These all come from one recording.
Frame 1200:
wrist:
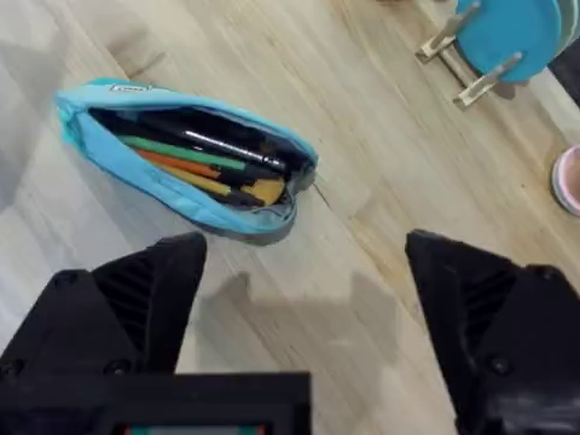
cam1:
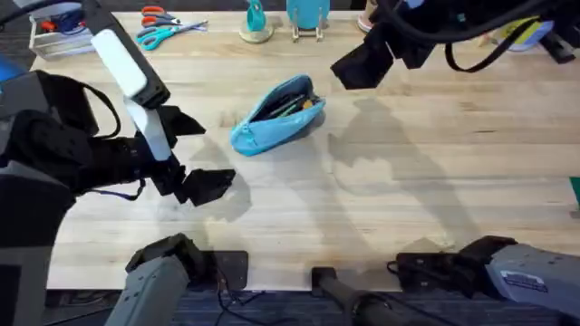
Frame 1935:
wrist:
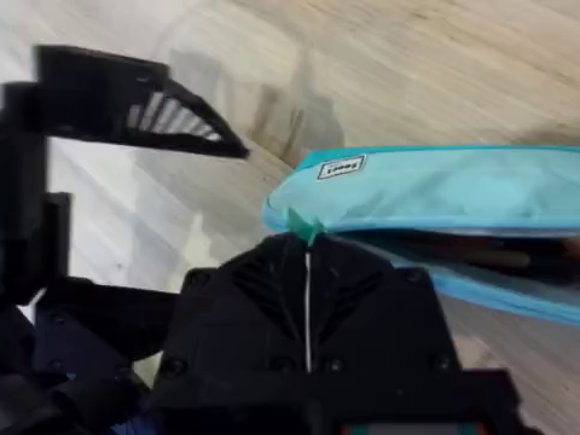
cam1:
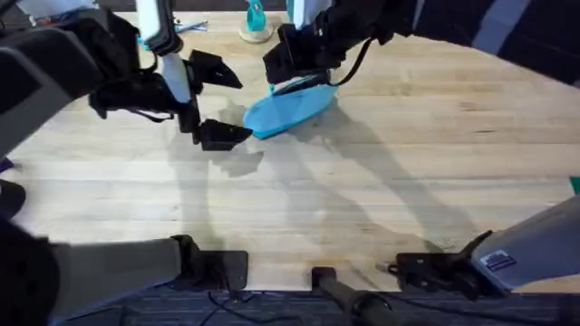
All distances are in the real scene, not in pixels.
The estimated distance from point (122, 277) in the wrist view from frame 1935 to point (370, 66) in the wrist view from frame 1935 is 0.335 m.
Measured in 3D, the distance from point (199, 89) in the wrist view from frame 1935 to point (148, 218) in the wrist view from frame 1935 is 0.142 m.
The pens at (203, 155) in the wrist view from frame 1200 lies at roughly 0.409 m from the camera.
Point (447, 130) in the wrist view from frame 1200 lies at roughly 0.483 m from the camera.
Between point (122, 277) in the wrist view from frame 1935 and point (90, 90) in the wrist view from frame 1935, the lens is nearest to point (90, 90) in the wrist view from frame 1935.
